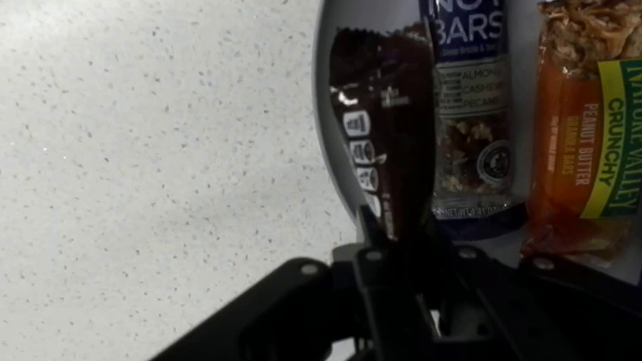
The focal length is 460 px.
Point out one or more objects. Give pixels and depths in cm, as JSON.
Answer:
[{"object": "orange granola bar", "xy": [584, 135], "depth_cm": 18.6}, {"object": "nut bar", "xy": [470, 91], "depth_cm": 19.9}]

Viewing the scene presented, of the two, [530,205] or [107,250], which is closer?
[530,205]

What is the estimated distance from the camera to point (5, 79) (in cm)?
26.3

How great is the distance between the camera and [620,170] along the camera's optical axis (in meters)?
0.190

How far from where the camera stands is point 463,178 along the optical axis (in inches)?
8.45

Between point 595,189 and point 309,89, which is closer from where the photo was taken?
point 595,189

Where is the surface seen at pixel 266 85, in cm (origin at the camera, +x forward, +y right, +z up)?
(23.7, -2.9, 4.9)

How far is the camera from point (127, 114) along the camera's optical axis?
256 mm

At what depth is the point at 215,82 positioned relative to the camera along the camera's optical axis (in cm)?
24.1

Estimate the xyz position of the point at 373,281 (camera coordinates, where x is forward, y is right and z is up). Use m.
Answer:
(0.110, 0.013, -0.024)

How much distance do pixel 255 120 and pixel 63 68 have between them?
0.374 ft

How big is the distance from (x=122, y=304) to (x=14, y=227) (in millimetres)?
87

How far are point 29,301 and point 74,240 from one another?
0.226 feet

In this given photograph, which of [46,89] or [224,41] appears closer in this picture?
[224,41]

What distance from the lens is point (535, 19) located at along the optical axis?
203 millimetres

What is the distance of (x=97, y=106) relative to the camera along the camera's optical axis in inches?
10.16

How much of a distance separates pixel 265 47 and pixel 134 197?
0.122 meters

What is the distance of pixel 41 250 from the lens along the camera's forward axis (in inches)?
11.81
